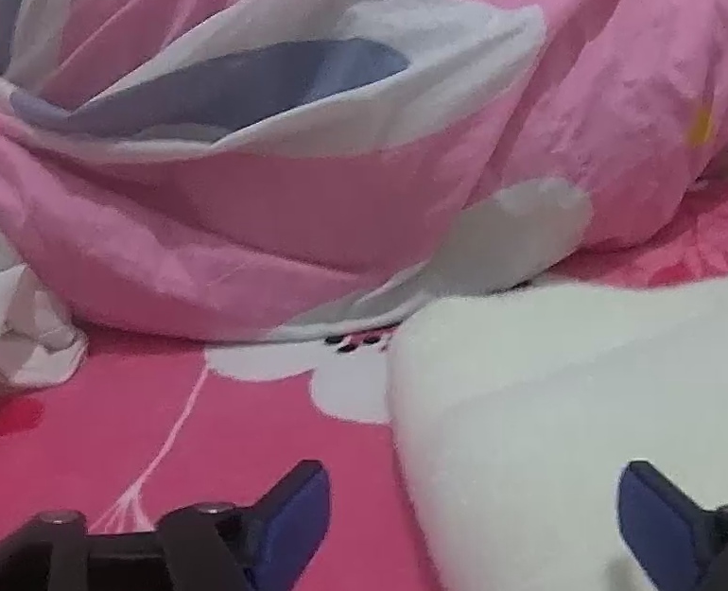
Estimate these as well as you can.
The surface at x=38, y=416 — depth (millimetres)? about 358 mm
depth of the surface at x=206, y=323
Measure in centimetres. about 42.0 cm
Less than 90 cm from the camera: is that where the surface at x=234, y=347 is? yes
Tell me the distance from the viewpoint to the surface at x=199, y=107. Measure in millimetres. about 402 mm
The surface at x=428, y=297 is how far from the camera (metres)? about 0.440 m
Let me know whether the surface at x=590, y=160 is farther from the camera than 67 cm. no
